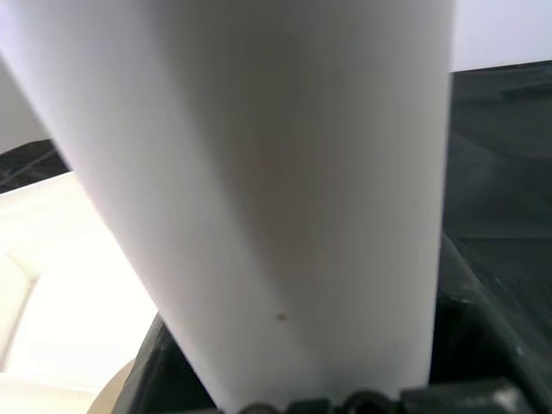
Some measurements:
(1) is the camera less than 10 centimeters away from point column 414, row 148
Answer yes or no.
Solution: Yes
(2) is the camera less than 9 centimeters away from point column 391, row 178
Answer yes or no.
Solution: Yes
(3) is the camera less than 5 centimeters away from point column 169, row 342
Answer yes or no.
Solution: No
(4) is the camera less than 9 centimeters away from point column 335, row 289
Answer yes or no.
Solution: Yes
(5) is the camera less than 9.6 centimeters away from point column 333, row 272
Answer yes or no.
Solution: Yes
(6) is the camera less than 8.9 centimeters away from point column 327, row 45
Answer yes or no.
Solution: Yes
